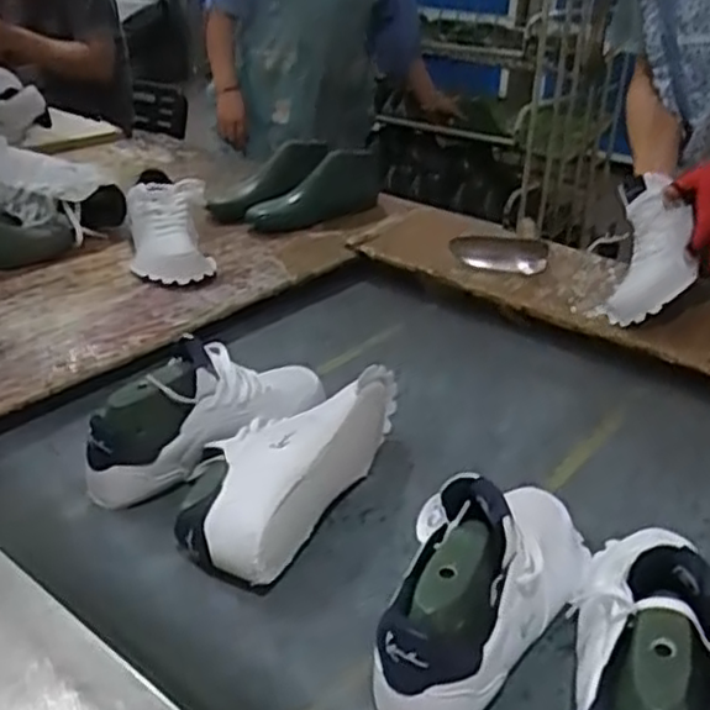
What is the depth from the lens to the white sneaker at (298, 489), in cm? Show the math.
Edge pixels: (379, 365), (204, 567)
Physical size across the view: about 26.2 cm
Size in the image = sqrt((379 - 204)^2 + (567 - 365)^2) = 267 px
Focal length: about 830 px
Distance = focal length * physical size / size in the image = 830 * 26.2 / 267 = 81.4 cm
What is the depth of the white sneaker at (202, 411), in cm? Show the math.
Edge pixels: (90, 500), (315, 372)
Physical size across the view: about 26.0 cm
Size in the image = sqrt((315 - 90)^2 + (500 - 372)^2) = 259 px
Distance = focal length * physical size / size in the image = 830 * 26.0 / 259 = 83.3 cm
